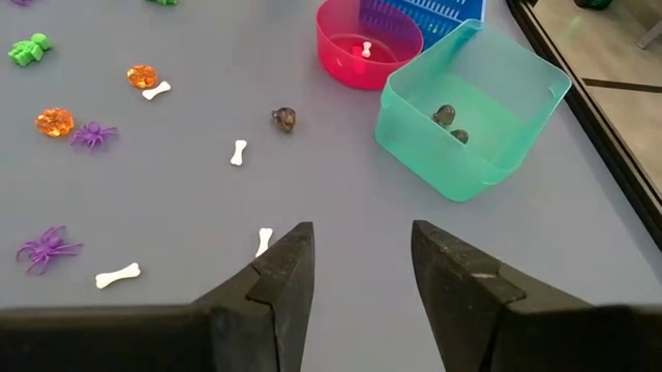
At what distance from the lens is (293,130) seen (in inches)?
12.39

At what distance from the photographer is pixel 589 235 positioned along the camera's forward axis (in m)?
0.32

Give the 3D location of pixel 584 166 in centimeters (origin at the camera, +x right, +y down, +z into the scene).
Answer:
(28.6, -2.0, 37.2)

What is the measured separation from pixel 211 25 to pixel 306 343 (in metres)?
0.34

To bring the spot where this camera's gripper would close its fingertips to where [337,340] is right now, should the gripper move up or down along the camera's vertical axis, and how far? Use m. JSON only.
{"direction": "down", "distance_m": 0.086}

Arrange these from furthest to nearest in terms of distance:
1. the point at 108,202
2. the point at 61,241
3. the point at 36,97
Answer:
the point at 36,97 > the point at 108,202 > the point at 61,241

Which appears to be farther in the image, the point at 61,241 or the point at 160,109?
the point at 160,109

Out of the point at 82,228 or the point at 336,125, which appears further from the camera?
the point at 336,125

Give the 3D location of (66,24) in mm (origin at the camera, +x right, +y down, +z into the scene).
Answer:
(-263, -161, 331)

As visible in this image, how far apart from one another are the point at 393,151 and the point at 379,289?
0.13 meters

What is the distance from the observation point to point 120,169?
25.9 centimetres

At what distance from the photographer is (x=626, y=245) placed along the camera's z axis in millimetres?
321

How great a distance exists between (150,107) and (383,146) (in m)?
0.21

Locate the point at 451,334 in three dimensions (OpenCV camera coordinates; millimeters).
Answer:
(29, 35, 79)

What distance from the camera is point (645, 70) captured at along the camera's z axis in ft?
7.27

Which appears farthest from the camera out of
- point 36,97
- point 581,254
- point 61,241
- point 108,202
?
point 581,254

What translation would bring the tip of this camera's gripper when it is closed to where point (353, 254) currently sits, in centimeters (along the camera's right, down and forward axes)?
(0.7, 3.6, 15.1)

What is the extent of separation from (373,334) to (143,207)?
19.1 cm

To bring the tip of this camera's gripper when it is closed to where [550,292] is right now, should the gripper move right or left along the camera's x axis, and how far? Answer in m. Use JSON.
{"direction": "right", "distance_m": 0.030}

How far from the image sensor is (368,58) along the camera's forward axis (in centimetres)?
39.3

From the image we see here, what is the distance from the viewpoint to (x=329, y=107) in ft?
1.12

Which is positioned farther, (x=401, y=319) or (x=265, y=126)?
(x=265, y=126)

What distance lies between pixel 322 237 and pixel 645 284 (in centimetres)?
29.9

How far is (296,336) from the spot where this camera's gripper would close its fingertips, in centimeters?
4.0

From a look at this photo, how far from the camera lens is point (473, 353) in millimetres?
69

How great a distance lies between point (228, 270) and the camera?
0.23 metres

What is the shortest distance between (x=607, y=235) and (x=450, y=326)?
1.134ft
